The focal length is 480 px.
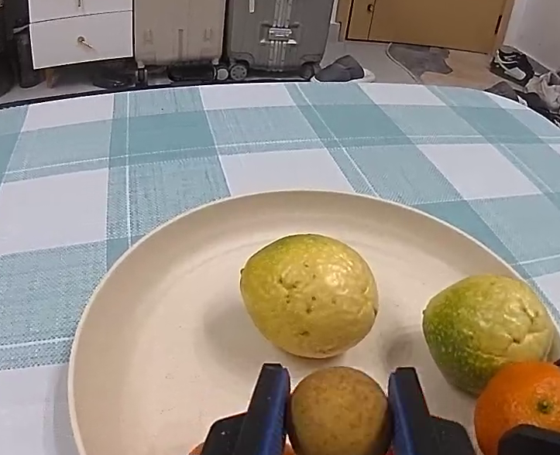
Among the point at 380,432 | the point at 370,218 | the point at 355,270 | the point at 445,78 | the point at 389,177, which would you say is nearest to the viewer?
the point at 380,432

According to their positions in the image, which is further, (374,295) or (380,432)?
(374,295)

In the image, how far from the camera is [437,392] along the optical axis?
8.33 inches

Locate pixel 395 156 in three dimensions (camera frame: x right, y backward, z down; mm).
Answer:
(97, -394, -61)

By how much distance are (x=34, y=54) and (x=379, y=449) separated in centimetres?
192.4

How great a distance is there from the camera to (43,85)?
171.5cm

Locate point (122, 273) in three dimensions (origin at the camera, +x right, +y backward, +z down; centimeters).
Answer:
(-7.9, -22.8, 2.2)

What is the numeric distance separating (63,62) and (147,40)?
1.150ft

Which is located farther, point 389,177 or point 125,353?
point 389,177

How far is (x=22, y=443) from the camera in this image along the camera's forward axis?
0.182 metres

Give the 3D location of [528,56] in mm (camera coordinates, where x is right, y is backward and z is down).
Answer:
(1409, -2374, -1028)

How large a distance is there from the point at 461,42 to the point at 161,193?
8.485ft

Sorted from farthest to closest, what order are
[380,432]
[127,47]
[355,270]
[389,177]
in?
[127,47], [389,177], [355,270], [380,432]

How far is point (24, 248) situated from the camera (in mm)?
280

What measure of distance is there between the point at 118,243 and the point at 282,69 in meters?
1.579

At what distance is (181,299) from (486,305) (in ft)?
0.498

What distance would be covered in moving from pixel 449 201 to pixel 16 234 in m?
0.315

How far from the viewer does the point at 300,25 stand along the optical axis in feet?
5.343

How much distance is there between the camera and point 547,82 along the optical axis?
2039 millimetres

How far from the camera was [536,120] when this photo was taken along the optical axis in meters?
0.517

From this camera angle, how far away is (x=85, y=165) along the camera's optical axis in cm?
35.6

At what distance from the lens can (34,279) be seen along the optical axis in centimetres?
26.0

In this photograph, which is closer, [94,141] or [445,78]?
[94,141]
